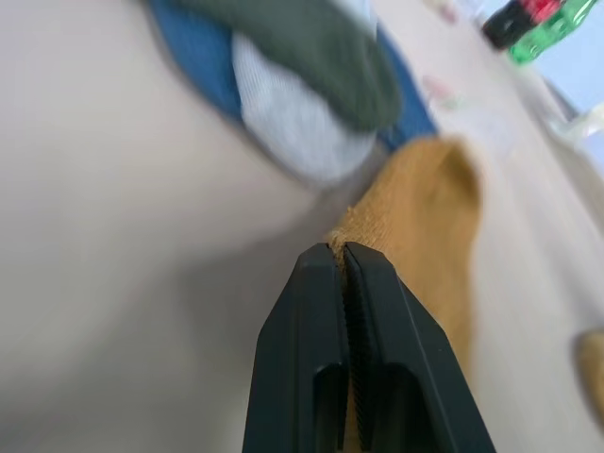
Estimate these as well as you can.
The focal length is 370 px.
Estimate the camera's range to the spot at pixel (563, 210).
around 38.1 centimeters

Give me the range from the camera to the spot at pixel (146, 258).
around 9.4 centimeters

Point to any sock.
(434, 217)

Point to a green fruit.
I can't answer that: there isn't a green fruit in the photo.

